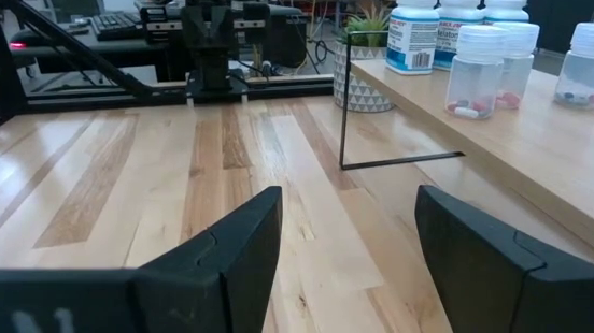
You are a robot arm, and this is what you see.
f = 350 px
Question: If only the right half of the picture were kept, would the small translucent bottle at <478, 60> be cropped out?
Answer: No.

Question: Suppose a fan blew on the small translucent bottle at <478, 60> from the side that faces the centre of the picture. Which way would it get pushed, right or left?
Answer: Right.

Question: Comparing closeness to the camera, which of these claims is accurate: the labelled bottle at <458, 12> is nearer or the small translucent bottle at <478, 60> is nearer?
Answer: The small translucent bottle is nearer.

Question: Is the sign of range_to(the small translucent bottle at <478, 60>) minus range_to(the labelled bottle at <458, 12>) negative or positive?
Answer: Negative.

